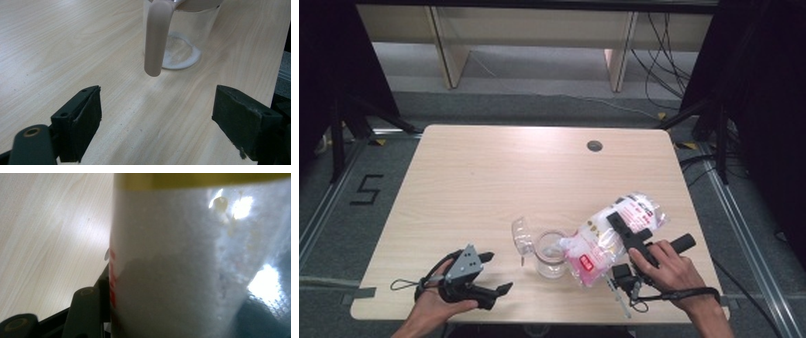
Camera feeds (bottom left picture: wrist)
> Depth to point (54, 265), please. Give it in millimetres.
The camera is 247 mm from point (54, 265).
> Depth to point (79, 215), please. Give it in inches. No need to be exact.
10 in, roughly.
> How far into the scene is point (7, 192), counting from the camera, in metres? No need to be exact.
About 0.14 m from the camera.
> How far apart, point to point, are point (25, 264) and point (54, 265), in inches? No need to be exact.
It's about 2 in.
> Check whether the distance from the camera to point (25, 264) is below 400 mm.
Yes.
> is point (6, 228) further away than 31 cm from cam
No.
